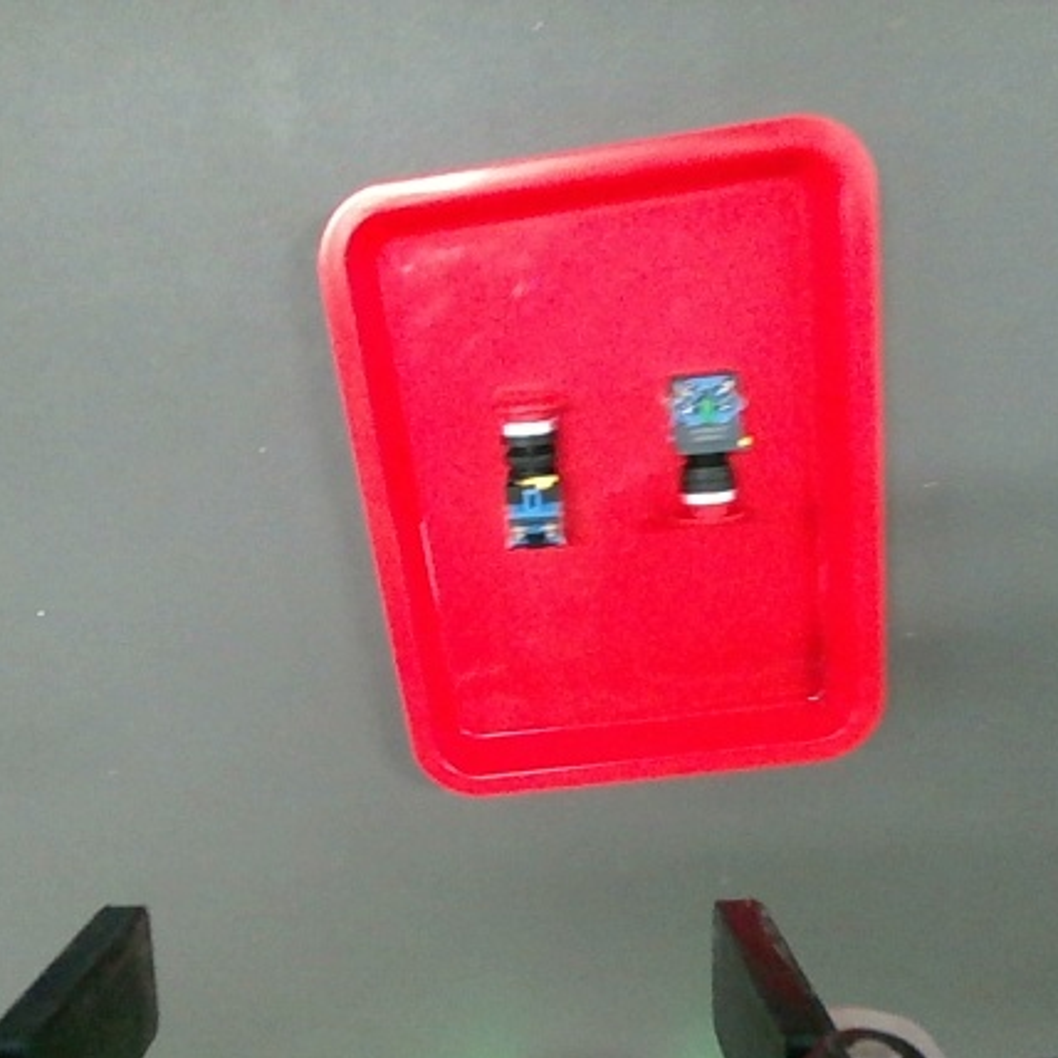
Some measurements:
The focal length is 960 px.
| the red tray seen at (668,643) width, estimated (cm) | 27 |
